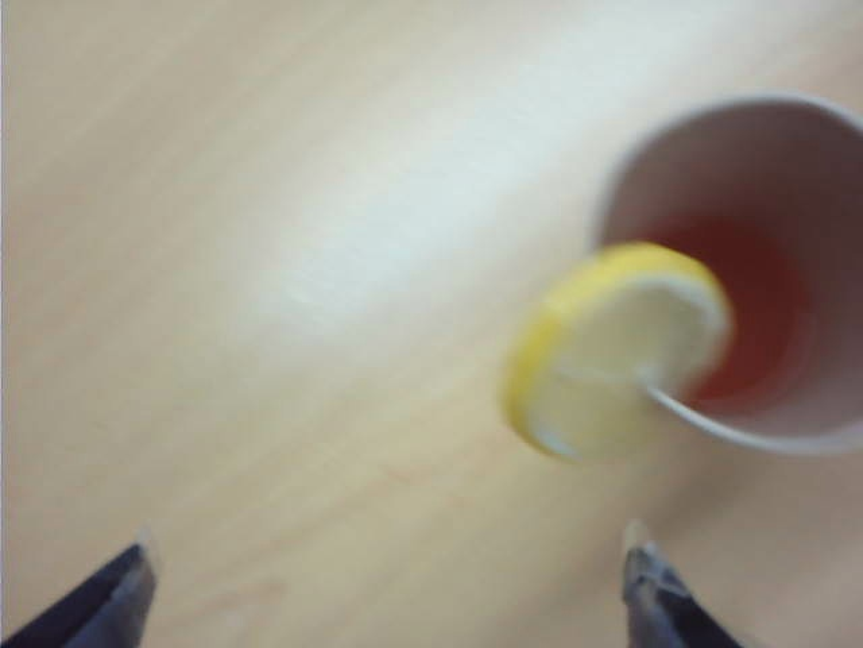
[request] What would it take, sideways and vertically, for the arm to point at the slice @ (614, 348)?
[reply] right: 42 mm; up: 18 mm
[request] In the direction the fingers point, how far is the slice @ (614, 348) ahead of the jaws?
[reply] 37 mm
[request] what's the in-plane offset to the cup @ (755, 270) from the tool tip's line
[reply] right: 105 mm; up: 2 mm
[request] Along the approach direction, how far is the cup @ (755, 270) past the fingertips?
[reply] 112 mm
